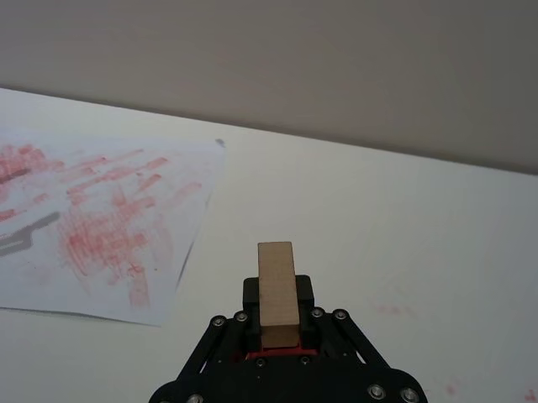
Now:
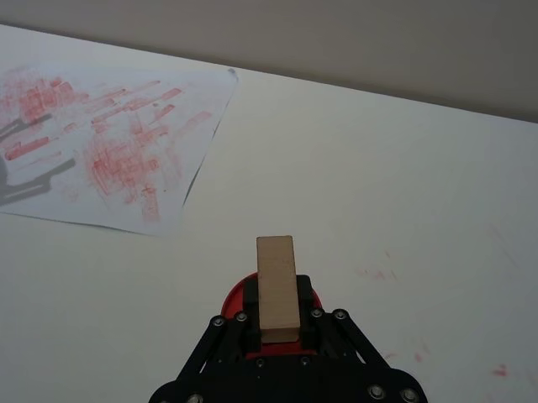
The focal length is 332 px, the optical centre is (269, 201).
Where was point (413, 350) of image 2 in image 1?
[441, 385]
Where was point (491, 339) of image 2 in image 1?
[511, 366]
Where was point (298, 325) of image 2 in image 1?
moved
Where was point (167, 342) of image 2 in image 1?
out of view
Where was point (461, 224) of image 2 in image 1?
[460, 257]
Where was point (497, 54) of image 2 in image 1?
[462, 110]
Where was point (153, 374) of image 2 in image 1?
out of view
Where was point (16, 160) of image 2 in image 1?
out of view
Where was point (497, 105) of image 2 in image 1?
[465, 153]
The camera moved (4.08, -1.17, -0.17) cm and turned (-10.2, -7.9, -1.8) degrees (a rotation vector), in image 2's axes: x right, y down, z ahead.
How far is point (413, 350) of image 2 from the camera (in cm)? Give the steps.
Match in image 1: (441, 385)
Lens distortion: small
Corrected for the turn = (441, 385) rotated by (10.2, 7.9, 1.8) degrees = (481, 331)
Disparity in x = 481 - 413 = 68 px
Pixels from centre = 481 - 269 = 212 px
Depth = (focal length * move right - pixels from centre * move ahead) / disparity = (332 * 4.08 - 212 * (-0.17)) / 68 = (1354.56 - (-36.04)) / 68 = 1390.6 / 68 = 20.4 cm
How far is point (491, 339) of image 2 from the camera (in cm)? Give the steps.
Match in image 1: (511, 366)
Lens distortion: small
Corrected for the turn = (511, 366) rotated by (10.2, 7.9, 1.8) degrees = (562, 320)
Disparity in x = 562 - 491 = 71 px
Pixels from centre = 562 - 269 = 293 px
Depth = (focal length * move right - pixels from centre * move ahead) / disparity = (332 * 4.08 - 293 * (-0.17)) / 71 = (1354.56 - (-49.81)) / 71 = 1404.37 / 71 = 19.8 cm
